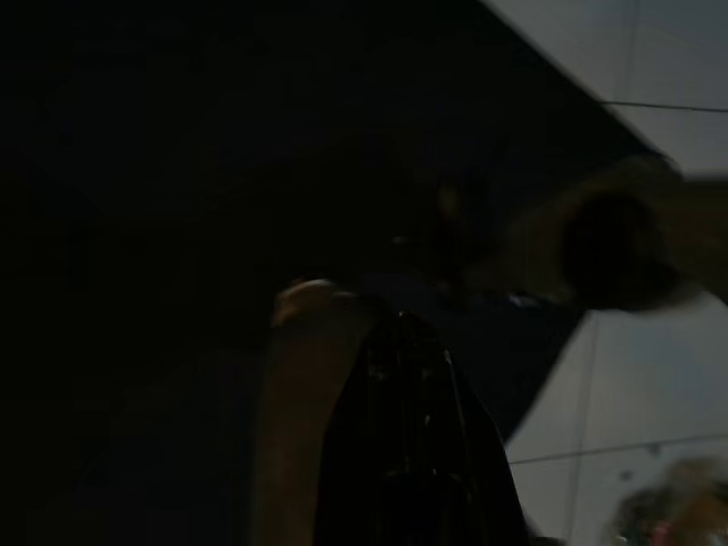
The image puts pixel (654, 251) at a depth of 23.4 centimeters.
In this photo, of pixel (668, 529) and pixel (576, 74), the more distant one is pixel (668, 529).
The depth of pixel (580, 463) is 74.7 centimeters.
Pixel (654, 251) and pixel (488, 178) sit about 36.9 centimeters from each other.
